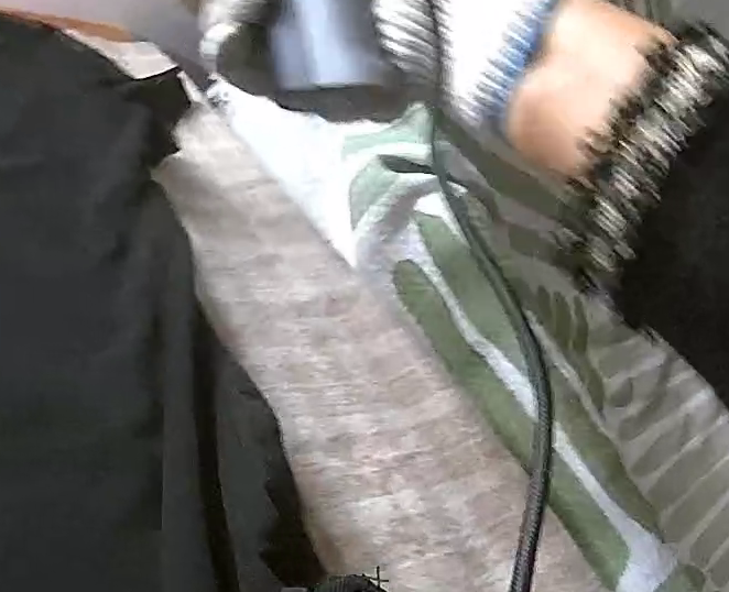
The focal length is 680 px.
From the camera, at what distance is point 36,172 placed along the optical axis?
26.7cm

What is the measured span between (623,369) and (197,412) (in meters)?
0.579

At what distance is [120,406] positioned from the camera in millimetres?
188

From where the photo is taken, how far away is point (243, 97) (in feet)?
1.638

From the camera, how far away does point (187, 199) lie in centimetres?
34.3

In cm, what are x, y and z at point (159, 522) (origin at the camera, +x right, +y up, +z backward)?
(-5.3, -5.7, -16.2)

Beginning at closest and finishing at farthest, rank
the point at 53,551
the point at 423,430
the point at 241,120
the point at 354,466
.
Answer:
the point at 53,551, the point at 354,466, the point at 423,430, the point at 241,120

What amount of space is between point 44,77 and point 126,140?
9.8 cm

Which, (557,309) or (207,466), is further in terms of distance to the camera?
(557,309)

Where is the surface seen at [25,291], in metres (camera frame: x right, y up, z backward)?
(-0.112, 0.005, -0.208)

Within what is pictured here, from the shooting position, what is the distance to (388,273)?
0.434 metres

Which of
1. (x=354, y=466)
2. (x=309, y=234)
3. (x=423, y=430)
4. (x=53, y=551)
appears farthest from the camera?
(x=309, y=234)

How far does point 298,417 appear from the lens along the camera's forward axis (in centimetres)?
24.5

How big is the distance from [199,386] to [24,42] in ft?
1.073

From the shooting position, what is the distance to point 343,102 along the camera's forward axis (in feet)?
0.736

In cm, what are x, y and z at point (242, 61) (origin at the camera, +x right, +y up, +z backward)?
(-4.0, 8.2, -22.0)

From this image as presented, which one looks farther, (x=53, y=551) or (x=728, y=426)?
(x=728, y=426)

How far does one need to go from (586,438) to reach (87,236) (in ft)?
0.851

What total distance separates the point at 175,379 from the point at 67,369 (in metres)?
0.035

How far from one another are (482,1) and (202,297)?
0.162m

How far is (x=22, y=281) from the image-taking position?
210mm

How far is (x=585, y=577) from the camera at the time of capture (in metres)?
0.252

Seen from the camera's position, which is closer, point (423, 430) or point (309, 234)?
point (423, 430)
